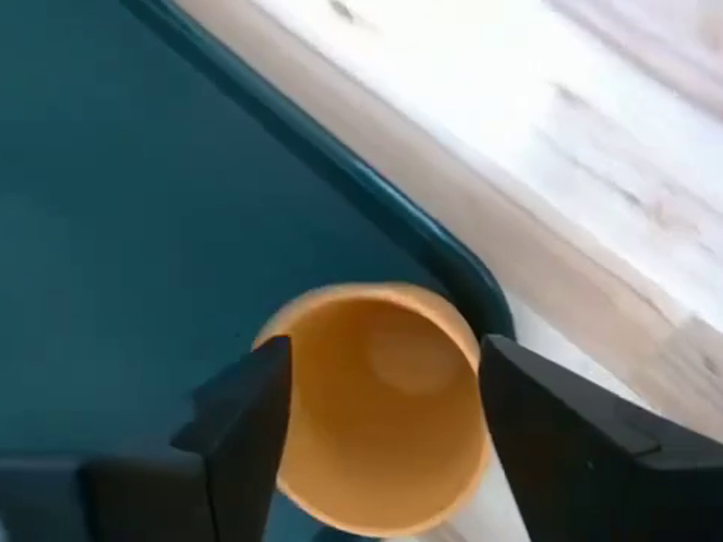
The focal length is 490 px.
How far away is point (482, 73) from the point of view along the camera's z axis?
24.0cm

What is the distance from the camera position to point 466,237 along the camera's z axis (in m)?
0.247

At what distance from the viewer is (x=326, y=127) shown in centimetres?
26.0

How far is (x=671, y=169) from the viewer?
0.732 feet

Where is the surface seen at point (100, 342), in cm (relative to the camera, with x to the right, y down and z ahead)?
(-16.8, 4.6, 30.5)

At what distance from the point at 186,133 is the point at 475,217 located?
171 mm

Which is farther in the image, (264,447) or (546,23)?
(546,23)

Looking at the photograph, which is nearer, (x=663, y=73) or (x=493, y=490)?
(x=663, y=73)

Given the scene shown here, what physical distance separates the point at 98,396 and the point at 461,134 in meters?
0.273

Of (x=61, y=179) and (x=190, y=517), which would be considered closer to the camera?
(x=190, y=517)

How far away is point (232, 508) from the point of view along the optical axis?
67 millimetres

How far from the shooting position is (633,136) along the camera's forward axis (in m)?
0.226

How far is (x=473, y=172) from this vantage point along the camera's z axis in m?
0.244

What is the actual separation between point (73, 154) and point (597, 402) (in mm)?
329

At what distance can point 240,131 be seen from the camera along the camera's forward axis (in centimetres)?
27.2

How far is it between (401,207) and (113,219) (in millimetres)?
183

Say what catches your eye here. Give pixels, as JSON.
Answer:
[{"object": "cup", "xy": [372, 395]}]

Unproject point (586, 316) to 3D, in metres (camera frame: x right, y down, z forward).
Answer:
(0.106, 0.022, 0.235)
